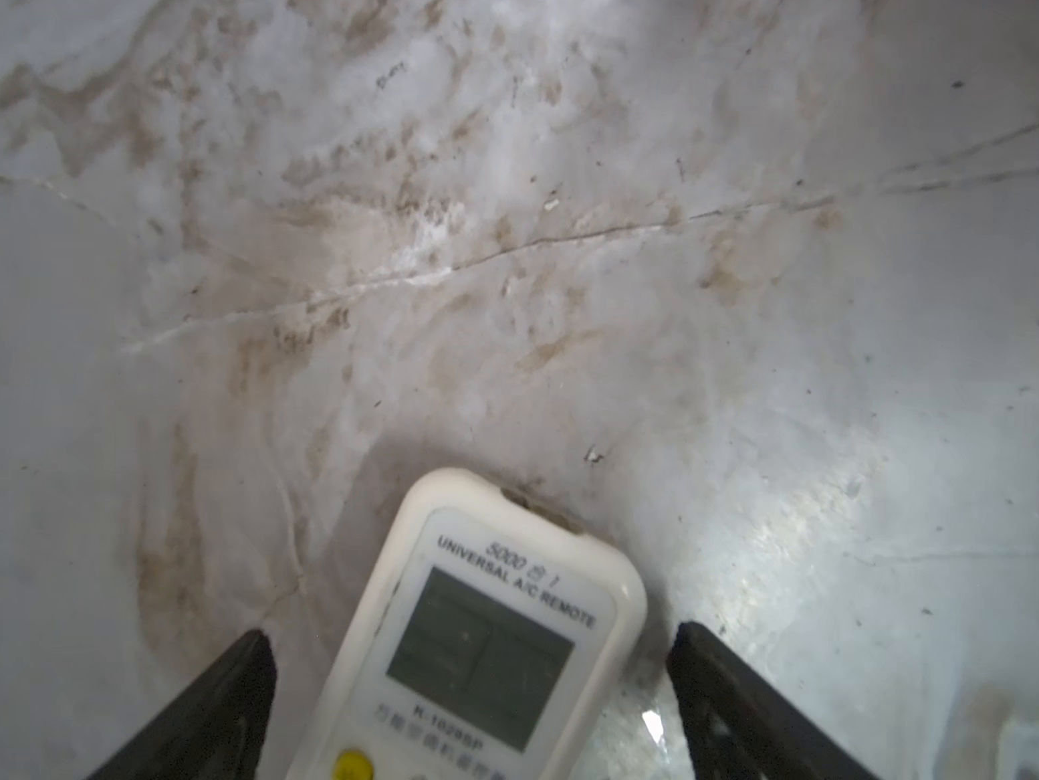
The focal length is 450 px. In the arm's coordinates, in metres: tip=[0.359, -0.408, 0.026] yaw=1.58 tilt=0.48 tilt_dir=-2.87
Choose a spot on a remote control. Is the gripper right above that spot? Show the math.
Remote control: pixel (483, 645)
Spot straight below the gripper: (465, 660)
Offset right in the image ~ 0.004 m
Offset up in the image ~ 0.006 m
Image right, in the arm's axes = (cos(yaw), sin(yaw)) = (cos(1.58), sin(1.58)) = (-0.009, 1.000)
Image up, in the arm's axes = (-sin(yaw), cos(yaw)) = (-1.000, -0.009)
Move = offset right * image right + offset up * image up = 0.004 * (-0.009, 1.000) + 0.006 * (-1.000, -0.009) = (-0.006, 0.004) m
Goal = tip + move = (0.359, -0.408) + (-0.006, 0.004) = (0.353, -0.404) m
Length of the move = sqrt((-0.006)**2 + 0.004**2) = 0.007 m
Lined up (within 0.02 m)? 0.007 < 0.02, so yes
